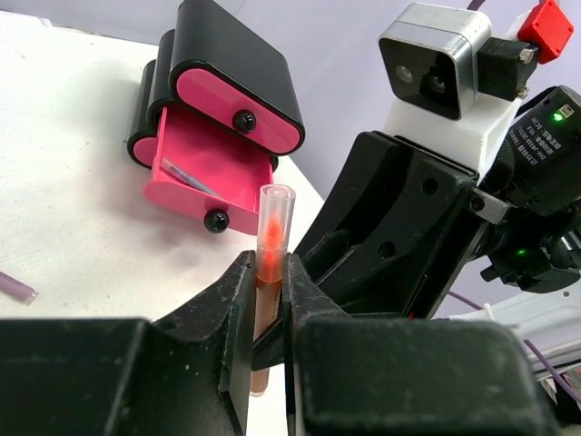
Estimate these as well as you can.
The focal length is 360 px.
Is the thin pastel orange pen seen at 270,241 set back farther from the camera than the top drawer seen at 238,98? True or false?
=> false
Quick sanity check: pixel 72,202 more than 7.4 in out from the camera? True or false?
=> true
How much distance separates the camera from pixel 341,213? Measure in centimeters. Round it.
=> 18 cm
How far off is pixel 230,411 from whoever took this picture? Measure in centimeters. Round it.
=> 8 cm
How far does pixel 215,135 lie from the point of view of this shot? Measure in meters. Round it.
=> 0.51 m
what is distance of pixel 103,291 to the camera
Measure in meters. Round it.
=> 0.37 m
